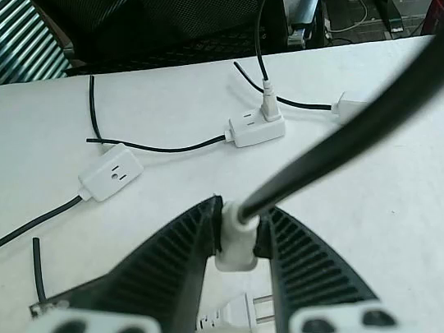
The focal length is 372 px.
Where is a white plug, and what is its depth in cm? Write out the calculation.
Pixel: (235, 241)
Edges: (221, 236), (256, 238)
Span in the image = sqrt((256 - 221)^2 + (238 - 236)^2) = 35 px
True span ≈ 1.2 cm
Depth = focal length * true span / span in the image = 372 * 1.2 / 35 = 12.8 cm
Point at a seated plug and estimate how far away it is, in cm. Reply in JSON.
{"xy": [269, 108], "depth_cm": 30.9}
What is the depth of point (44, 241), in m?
0.31
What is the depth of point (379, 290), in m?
0.23
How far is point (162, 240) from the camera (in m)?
0.10
